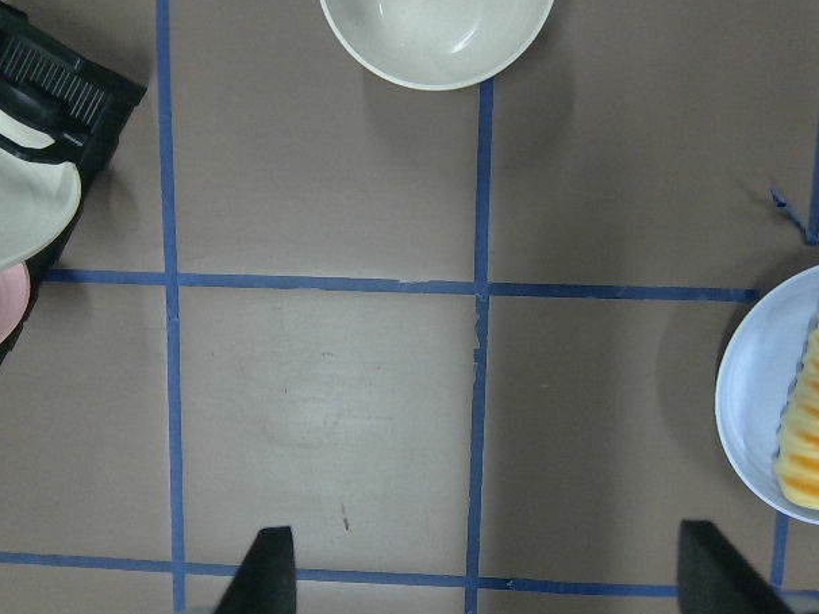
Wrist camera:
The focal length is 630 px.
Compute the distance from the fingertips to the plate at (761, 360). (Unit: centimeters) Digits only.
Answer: 38.7
